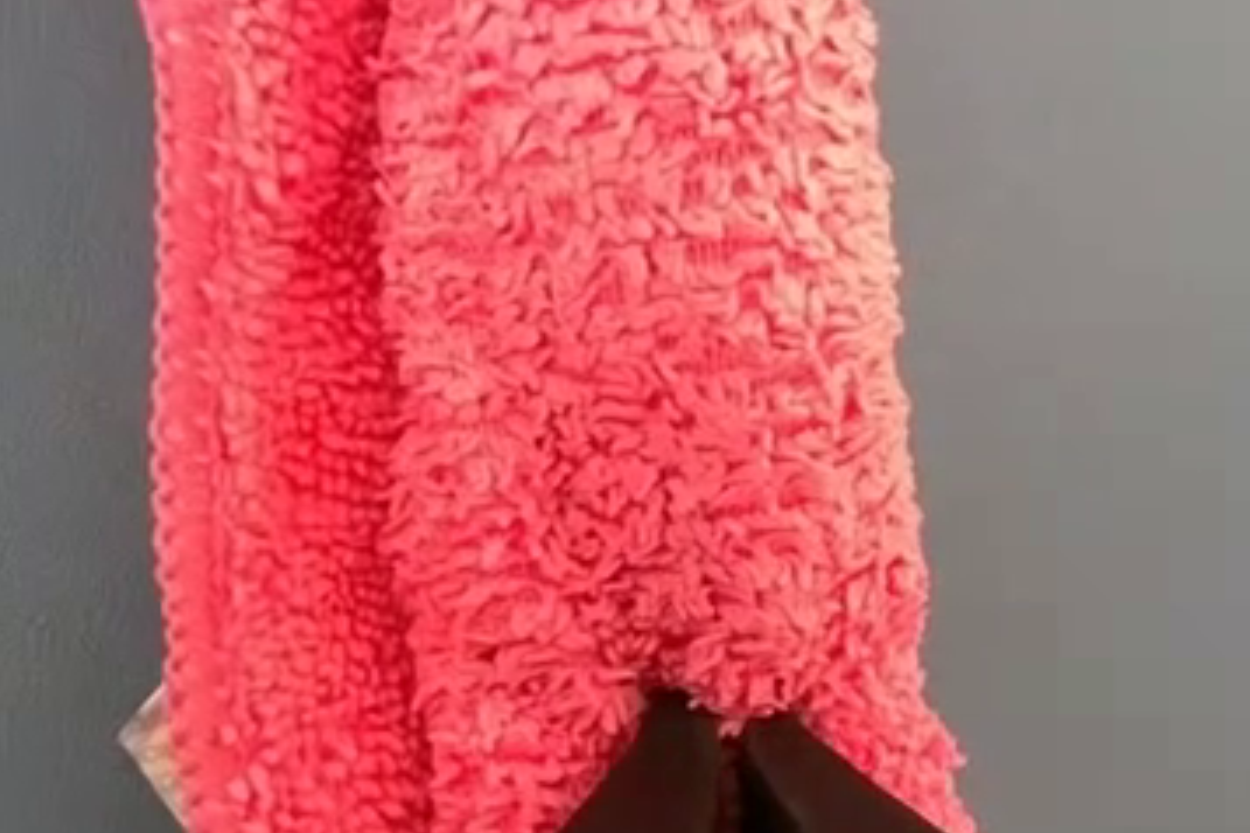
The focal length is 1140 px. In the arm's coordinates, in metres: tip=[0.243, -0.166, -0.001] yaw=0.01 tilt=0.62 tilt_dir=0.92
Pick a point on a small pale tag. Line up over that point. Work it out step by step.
Small pale tag: pixel (145, 743)
Spot straight below the gripper: (614, 761)
Offset right in the picture ≈ -0.051 m
Offset up in the picture ≈ 0.003 m
Picture right, in the arm's axes = (cos(yaw), sin(yaw)) = (cos(0.01), sin(0.01)) = (1.000, 0.010)
Picture up, in the arm's axes = (-sin(yaw), cos(yaw)) = (-0.010, 1.000)
Move = offset right × picture right + offset up × picture up = -0.051 × (1.000, 0.010) + 0.003 × (-0.010, 1.000) = (-0.051, 0.002) m
New position = tip + move = (0.243, -0.166) + (-0.051, 0.002) = (0.192, -0.164) m
Distance to move = √((-0.051)² + 0.002²) = 0.051 m
Lined up already (within 0.02 m)? 0.051 ≥ 0.02, so no
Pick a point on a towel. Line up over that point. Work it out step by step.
Towel: pixel (698, 649)
Spot straight below the gripper: (614, 761)
Offset right in the picture ≈ -0.005 m (as if seen from straight overhead; perspective puts the point's pixel right of the landing spot)
Offset up in the picture ≈ 0.011 m
Picture right, in the arm's axes = (cos(yaw), sin(yaw)) = (cos(0.01), sin(0.01)) = (1.000, 0.010)
Picture up, in the arm's axes = (-sin(yaw), cos(yaw)) = (-0.010, 1.000)
Move = offset right × picture right + offset up × picture up = -0.005 × (1.000, 0.010) + 0.011 × (-0.010, 1.000) = (-0.005, 0.011) m
New position = tip + move = (0.243, -0.166) + (-0.005, 0.011) = (0.238, -0.155) m
Distance to move = √((-0.005)² + 0.011²) = 0.012 m
Lined up already (within 0.02 m)? 0.012 < 0.02, so yes
